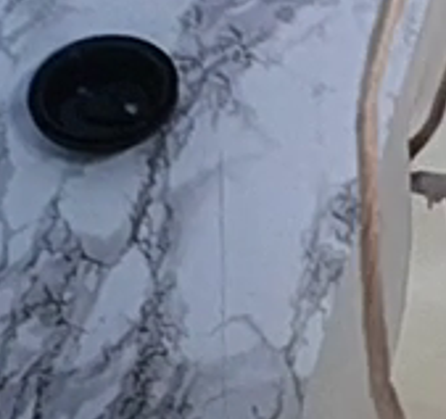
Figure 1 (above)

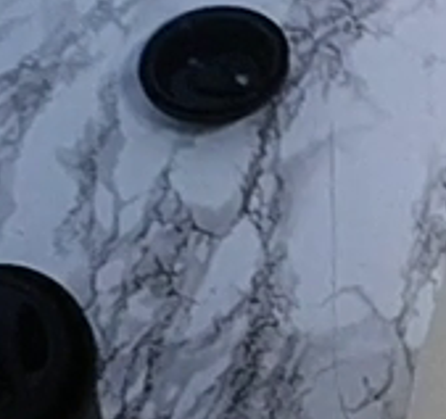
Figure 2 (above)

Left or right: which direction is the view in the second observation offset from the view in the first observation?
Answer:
left
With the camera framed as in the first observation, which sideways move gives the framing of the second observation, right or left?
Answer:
left
